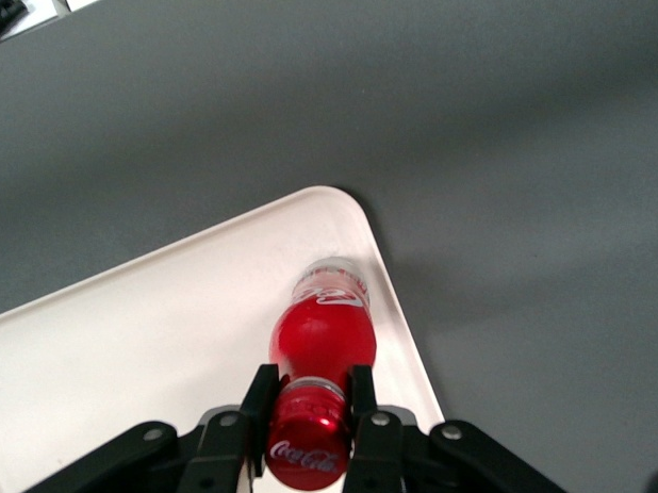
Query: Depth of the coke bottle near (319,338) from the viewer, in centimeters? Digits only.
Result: 16.5
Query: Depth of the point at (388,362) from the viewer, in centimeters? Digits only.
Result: 30.1
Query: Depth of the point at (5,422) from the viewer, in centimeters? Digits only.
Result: 33.5
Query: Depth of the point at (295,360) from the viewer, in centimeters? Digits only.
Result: 15.5
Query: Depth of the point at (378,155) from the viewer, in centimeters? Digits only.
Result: 29.3
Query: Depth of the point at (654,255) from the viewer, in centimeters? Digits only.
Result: 28.0
